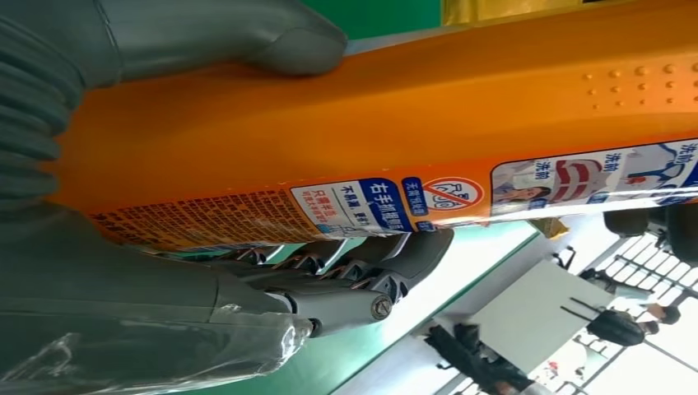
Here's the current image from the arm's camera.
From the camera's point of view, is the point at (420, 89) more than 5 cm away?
yes

